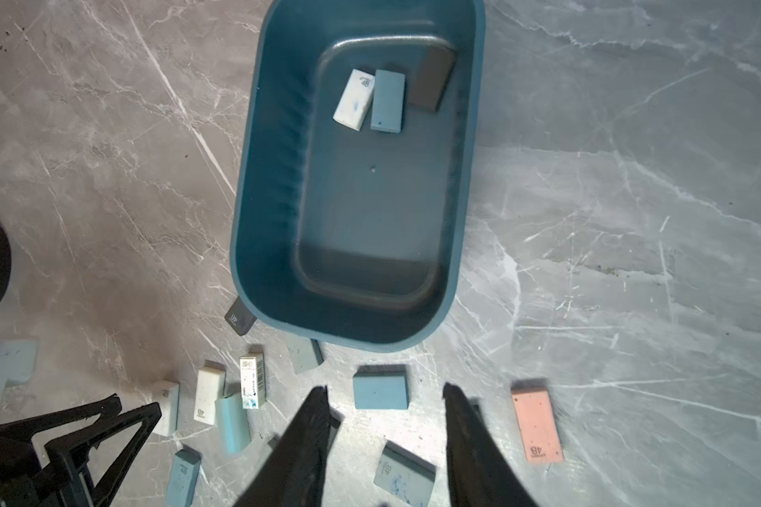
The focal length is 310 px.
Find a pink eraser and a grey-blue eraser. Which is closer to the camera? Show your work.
Pink eraser: at (530, 399), depth ≈ 22.3 cm
Grey-blue eraser: at (388, 80), depth ≈ 25.9 cm
Depths: 22.3 < 25.9
Answer: pink eraser
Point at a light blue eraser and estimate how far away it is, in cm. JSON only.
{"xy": [234, 434], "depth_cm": 27.9}
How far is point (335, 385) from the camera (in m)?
0.27
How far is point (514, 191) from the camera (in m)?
0.24
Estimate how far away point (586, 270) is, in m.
0.23
